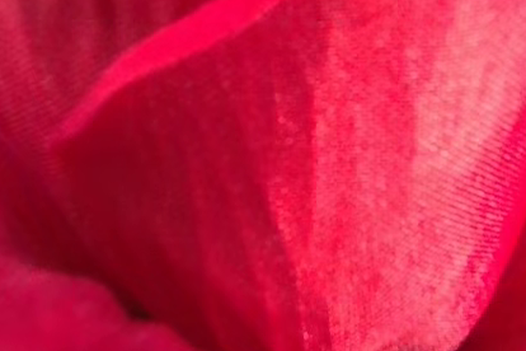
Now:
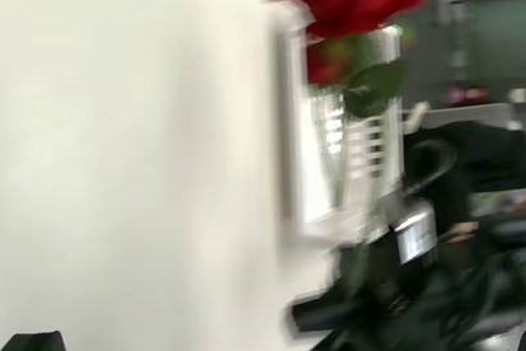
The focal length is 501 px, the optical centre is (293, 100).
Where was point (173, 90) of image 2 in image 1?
out of view
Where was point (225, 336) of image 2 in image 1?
out of view
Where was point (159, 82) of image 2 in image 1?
out of view
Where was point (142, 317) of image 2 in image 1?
out of view
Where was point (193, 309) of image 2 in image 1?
out of view
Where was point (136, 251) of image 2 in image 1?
out of view
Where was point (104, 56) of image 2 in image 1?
out of view
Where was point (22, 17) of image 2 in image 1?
out of view
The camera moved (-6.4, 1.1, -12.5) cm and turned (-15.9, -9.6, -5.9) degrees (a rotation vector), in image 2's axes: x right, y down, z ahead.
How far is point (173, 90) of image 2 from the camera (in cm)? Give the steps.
In image 1: out of view, so can't triangulate
Depth ≈ 57.2 cm
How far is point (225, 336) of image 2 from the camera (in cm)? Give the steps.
In image 1: out of view, so can't triangulate
Depth ≈ 63.9 cm
